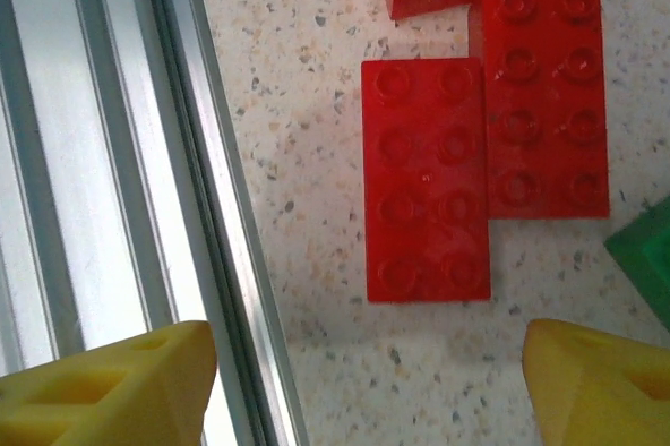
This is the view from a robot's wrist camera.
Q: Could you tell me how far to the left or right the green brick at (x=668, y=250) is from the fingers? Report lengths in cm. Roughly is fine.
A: right: 8
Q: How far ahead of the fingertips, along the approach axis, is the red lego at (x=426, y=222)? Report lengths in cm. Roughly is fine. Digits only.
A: 3
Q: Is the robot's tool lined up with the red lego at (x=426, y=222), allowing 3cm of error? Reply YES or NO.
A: YES
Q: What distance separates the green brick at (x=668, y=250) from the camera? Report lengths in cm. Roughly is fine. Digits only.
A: 11
